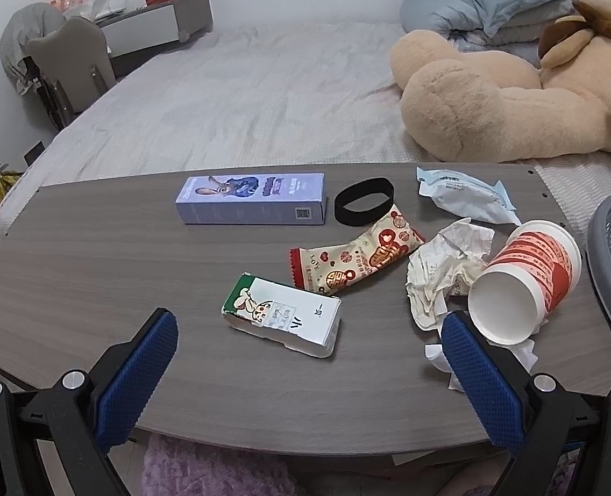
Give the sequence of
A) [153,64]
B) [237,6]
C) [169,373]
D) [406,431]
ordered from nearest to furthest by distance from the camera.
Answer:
[406,431] < [169,373] < [153,64] < [237,6]

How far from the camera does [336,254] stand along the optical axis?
26.3 cm

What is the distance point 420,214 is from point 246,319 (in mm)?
202

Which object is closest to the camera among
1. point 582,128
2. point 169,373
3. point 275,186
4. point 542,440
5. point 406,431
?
point 542,440

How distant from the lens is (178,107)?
0.795 meters

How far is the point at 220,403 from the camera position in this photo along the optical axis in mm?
213

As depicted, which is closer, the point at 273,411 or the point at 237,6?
the point at 273,411

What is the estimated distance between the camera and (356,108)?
0.699m

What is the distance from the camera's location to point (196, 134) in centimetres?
67.2

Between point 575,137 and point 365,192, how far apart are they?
20.13 inches

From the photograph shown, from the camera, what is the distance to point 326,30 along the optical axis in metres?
1.287

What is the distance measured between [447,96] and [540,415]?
461mm

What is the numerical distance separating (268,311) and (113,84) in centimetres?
149.9

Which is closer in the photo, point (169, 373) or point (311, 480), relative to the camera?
point (169, 373)

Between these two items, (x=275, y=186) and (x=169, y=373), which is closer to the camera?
(x=169, y=373)

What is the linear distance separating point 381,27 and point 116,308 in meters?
1.646

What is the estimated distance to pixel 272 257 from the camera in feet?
0.985

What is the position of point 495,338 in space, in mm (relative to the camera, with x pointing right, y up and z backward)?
(124, -62, -186)

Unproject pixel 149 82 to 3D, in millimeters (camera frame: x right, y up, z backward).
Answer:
(-577, 592, -996)

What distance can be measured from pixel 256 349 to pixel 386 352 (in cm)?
9.7

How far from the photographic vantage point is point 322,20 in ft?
4.747

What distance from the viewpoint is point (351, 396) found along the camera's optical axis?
21.1 centimetres

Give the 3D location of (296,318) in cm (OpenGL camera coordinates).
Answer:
(-0.7, -4.9, -22.5)
